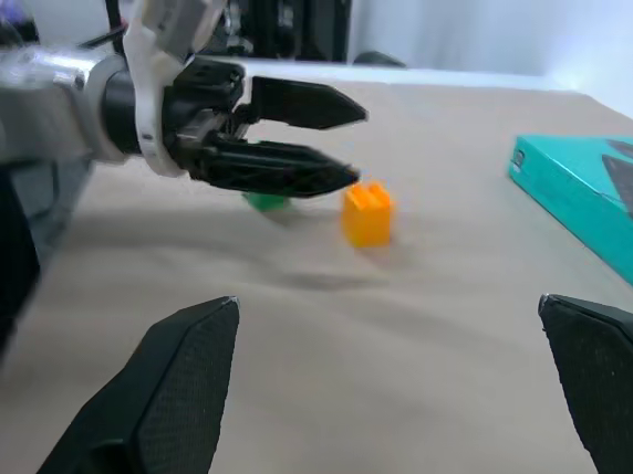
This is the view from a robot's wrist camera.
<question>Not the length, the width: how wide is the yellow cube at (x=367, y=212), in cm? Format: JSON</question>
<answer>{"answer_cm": 3.9}</answer>
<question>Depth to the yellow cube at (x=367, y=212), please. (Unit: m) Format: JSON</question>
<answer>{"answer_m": 0.318}</answer>
